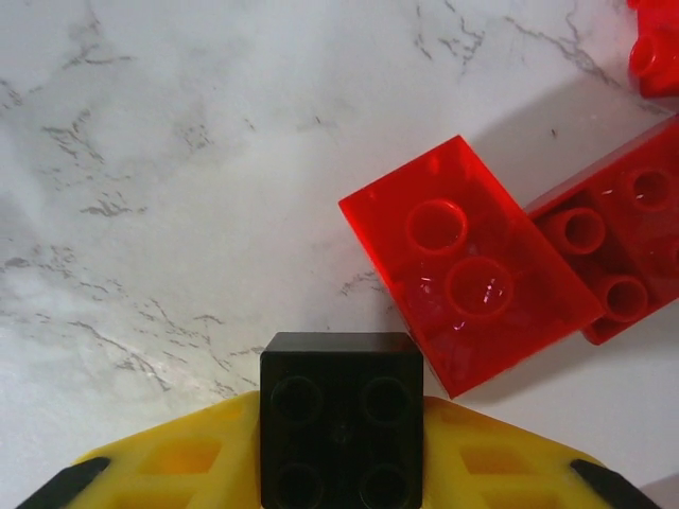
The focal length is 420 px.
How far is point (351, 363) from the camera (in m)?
0.079
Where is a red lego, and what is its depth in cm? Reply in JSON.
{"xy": [482, 288], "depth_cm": 8.2}
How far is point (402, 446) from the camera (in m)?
0.079
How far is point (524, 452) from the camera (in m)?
0.067
